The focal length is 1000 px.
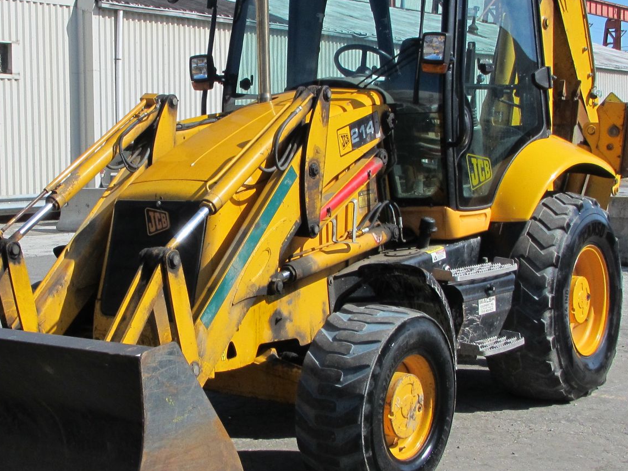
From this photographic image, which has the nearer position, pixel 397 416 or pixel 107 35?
pixel 397 416

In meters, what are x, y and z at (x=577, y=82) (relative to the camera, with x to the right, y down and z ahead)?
(1.85, -1.08, 7.18)

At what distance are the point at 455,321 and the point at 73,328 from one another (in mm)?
2061

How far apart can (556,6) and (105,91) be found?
12089 mm

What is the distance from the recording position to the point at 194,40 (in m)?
19.1

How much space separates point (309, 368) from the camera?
4.39 meters

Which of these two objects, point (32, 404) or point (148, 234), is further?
point (148, 234)

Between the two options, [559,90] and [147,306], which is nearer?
[147,306]

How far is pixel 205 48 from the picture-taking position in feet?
61.7

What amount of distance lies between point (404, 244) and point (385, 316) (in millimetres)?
1227

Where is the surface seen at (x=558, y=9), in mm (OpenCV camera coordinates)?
(1650, -1536, 6882)

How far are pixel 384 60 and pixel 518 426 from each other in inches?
89.0

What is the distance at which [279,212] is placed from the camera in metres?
4.67

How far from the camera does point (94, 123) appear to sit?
17.6 m

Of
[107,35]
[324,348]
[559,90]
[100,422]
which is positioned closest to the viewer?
[100,422]

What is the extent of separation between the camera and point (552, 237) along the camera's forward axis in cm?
609

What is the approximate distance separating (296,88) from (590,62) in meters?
2.66

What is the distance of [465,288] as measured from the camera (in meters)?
5.52

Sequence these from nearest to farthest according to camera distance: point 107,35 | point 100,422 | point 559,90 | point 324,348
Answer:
point 100,422 → point 324,348 → point 559,90 → point 107,35

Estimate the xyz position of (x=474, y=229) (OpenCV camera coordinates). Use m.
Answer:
(0.92, -0.04, 5.83)

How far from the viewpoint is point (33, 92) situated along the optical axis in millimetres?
16934

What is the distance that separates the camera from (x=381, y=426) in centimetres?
439

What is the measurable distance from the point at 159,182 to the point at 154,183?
2cm
